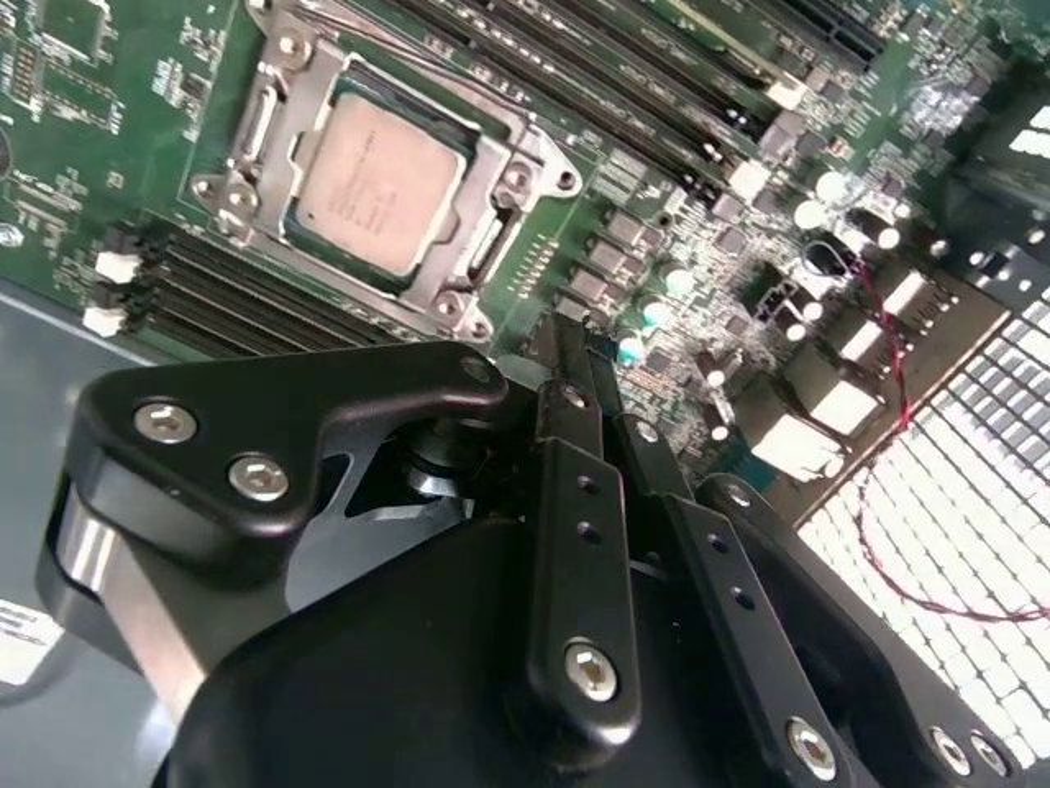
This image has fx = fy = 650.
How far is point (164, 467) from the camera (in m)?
0.067
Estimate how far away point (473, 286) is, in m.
0.207
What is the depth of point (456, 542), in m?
0.082
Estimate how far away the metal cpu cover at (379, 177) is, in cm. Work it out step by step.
True span ≈ 8.3 cm
Opposite edges: (245, 113), (514, 241)
Span in pixels = √((514 - 245)² + (241 - 113)²) = 298 px
Depth = focal length × true span / span in pixels = 650 × 8.3 / 298 = 18.1 cm
